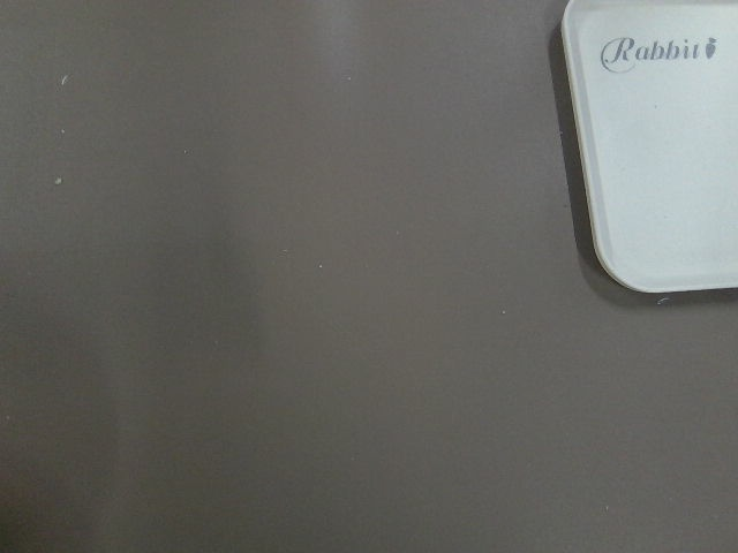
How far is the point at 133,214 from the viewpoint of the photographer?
341mm

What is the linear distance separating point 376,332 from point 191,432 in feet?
0.409

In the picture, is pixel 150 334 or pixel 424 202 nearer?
pixel 150 334

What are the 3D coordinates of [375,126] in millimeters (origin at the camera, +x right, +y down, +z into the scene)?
(4, -103, 360)

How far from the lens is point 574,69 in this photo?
37.1 cm

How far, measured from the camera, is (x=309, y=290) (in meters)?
0.337

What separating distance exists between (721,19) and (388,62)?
9.74 inches

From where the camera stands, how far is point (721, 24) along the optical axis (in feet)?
1.267

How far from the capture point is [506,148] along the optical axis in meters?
0.361

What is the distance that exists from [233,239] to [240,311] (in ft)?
0.154

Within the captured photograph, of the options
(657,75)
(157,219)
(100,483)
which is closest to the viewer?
(100,483)

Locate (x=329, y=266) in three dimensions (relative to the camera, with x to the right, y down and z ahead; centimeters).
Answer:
(-2.6, -0.8, 34.0)

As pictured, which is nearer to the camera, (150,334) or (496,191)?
(150,334)

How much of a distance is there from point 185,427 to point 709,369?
1.070 feet

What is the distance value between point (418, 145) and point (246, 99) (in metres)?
0.119

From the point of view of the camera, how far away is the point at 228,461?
0.315 m

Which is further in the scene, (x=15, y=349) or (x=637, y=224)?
(x=637, y=224)

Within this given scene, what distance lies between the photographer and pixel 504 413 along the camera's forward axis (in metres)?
0.327

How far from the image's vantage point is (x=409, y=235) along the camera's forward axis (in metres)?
0.346

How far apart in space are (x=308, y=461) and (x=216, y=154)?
0.203 meters

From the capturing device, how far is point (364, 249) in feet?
1.126

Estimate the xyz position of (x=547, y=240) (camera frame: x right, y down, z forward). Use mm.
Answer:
(116, -26, 350)

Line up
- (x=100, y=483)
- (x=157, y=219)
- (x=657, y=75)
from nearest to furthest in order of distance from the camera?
(x=100, y=483) → (x=157, y=219) → (x=657, y=75)
